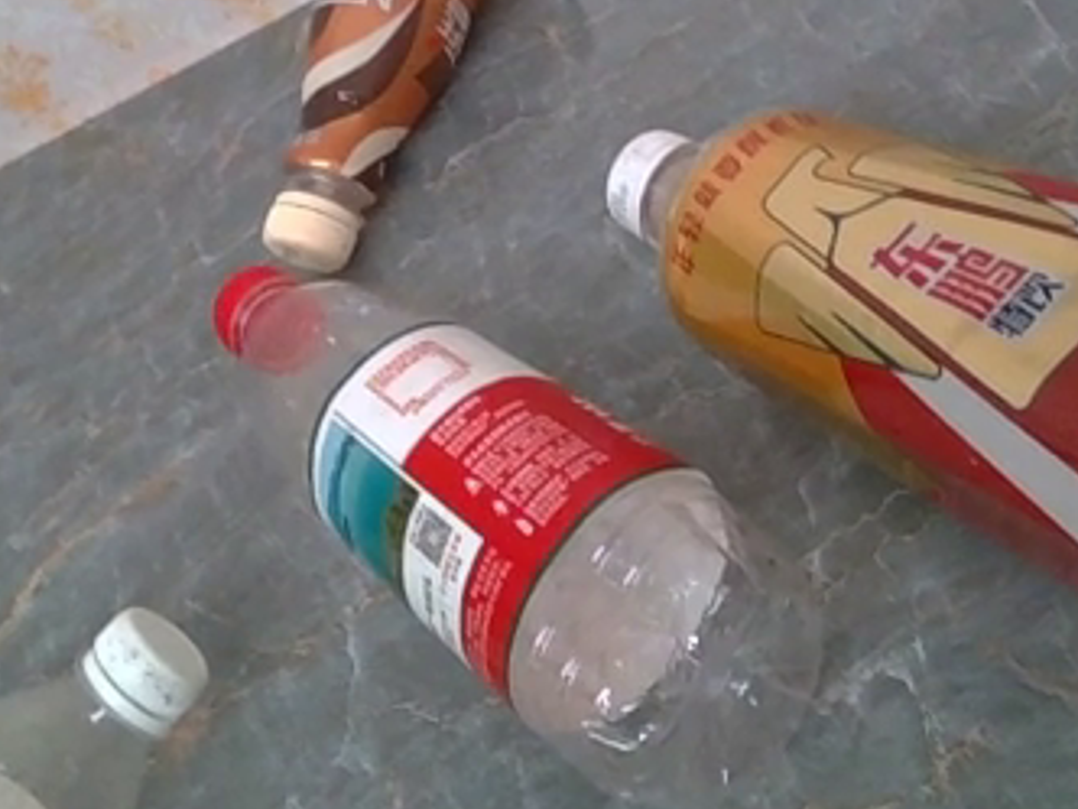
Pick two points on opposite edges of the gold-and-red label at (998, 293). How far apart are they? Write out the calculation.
Real size ≈ 6.4 cm
Opposite edges: (897, 459), (1067, 183)
Apparent size = √((1067 − 897)² + (459 − 183)²) = 324 px
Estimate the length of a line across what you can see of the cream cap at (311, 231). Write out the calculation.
Real size ≈ 3.2 cm
Opposite edges: (270, 211), (351, 252)
Apparent size = √((351 − 270)² + (252 − 211)²) = 91 px
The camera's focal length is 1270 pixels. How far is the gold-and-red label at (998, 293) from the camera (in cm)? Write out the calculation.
Distance from the camera = focal length × real size ÷ apparent size = 1270 × 6.4 ÷ 324 = 25.1 cm
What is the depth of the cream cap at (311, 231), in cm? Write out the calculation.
Distance from the camera = focal length × real size ÷ apparent size = 1270 × 3.2 ÷ 91 = 44.7 cm
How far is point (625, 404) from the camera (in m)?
0.355
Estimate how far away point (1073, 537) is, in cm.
21.7
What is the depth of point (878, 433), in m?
0.257
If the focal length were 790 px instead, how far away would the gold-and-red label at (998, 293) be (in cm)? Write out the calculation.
Distance from the camera = focal length × real size ÷ apparent size = 790 × 6.4 ÷ 324 = 15.6 cm
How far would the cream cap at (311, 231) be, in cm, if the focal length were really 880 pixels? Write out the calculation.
Distance from the camera = focal length × real size ÷ apparent size = 880 × 3.2 ÷ 91 = 30.9 cm
